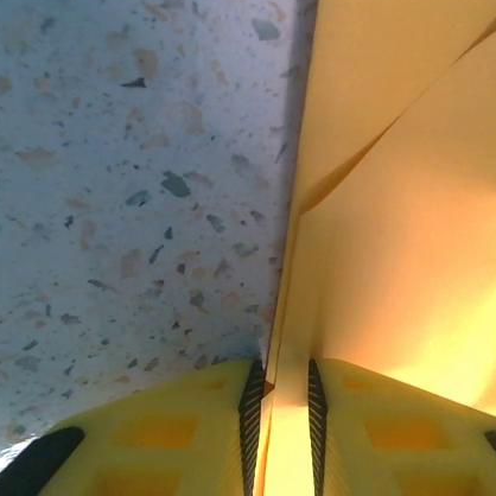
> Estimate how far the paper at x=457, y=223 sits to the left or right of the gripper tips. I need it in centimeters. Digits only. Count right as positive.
+3.3
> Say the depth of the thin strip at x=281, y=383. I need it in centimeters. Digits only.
9.3
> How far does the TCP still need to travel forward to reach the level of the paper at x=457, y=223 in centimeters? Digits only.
1.0
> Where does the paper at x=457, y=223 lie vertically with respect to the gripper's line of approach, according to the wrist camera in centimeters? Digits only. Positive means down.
-3.1
